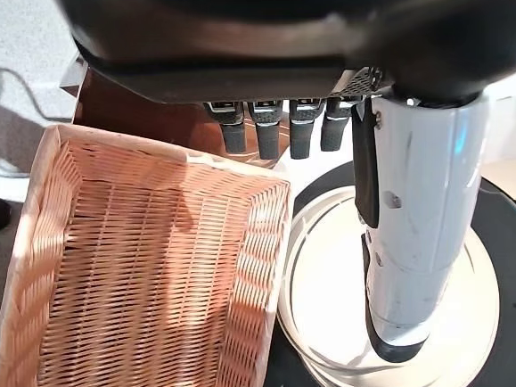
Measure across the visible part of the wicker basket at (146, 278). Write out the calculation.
Real span ≈ 22.3 cm
Edge pixels: (12, 256), (276, 300)
Span in pixels = sqrt((276 - 12)^2 + (300 - 256)^2) = 268 px
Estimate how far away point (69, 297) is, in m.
0.236
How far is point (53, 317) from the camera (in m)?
0.231
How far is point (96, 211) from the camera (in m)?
0.244
